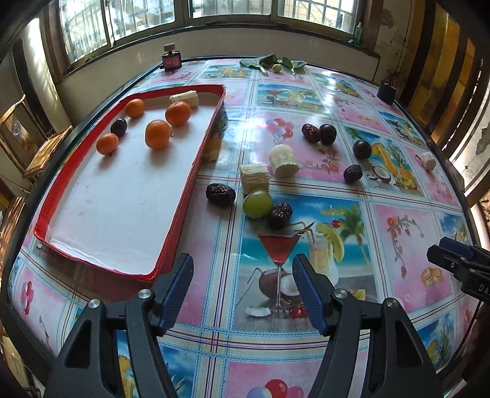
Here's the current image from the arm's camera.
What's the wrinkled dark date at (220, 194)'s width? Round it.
It measures about 3 centimetres.
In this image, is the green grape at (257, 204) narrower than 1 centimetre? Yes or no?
no
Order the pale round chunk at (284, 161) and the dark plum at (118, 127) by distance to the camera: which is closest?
It looks like the pale round chunk is nearer.
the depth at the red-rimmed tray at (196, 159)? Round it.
The depth is 16 centimetres.
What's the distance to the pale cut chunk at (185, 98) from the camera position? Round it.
24 centimetres, roughly.
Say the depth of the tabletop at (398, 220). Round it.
That's 16 centimetres.
